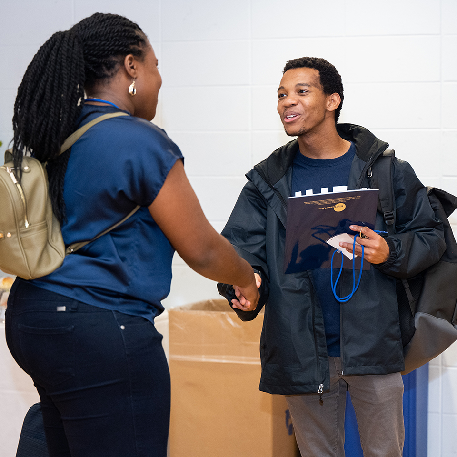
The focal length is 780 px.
The black jacket located at (299,292) width?

~2.1 ft.

What's the spatial distance between the navy t-shirt located at (102,203) and the black jacket located at (299,292)?

~2.8 ft.

Which of these is closer to the viewer: the navy t-shirt located at (102,203) or the backpack strap located at (388,203)?

The navy t-shirt.

